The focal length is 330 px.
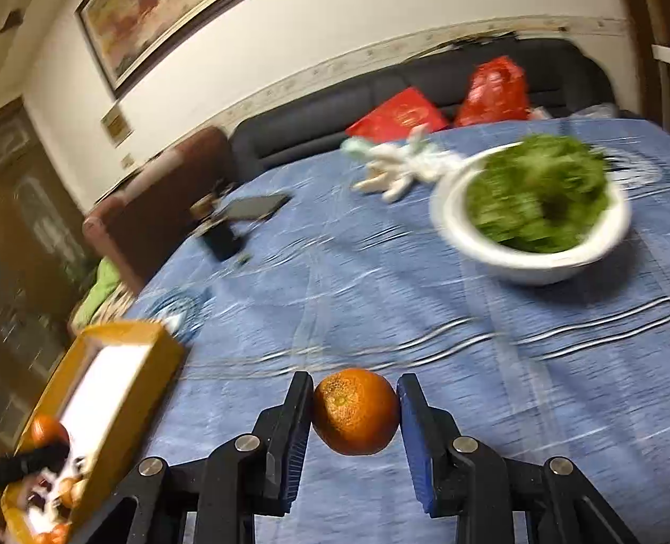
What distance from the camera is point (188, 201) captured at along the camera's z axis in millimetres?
1499

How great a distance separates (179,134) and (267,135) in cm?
86.4

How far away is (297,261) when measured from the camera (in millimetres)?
361

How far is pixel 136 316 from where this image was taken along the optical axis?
442 mm

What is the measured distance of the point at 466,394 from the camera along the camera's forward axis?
172 millimetres

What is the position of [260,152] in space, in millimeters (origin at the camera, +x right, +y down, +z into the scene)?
(-381, -606, 1544)

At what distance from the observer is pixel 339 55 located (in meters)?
1.37

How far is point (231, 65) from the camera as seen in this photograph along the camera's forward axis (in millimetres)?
1513

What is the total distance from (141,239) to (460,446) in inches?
59.52

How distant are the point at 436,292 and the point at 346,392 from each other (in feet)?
0.51

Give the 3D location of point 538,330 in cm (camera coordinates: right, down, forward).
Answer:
(13.3, 3.6, 18.1)

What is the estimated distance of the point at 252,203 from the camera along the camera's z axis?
58.5 cm

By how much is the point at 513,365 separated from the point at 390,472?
0.10 m

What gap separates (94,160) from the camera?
221.0 centimetres

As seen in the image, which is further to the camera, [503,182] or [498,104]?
[498,104]

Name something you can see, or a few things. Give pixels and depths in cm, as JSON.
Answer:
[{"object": "yellow box", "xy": [145, 371], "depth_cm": 26.9}, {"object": "blue tablecloth", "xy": [542, 381], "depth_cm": 15.3}, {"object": "phone", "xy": [251, 207], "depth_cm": 57.3}]

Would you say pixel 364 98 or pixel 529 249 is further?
pixel 364 98

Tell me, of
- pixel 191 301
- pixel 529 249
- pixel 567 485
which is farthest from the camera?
pixel 191 301
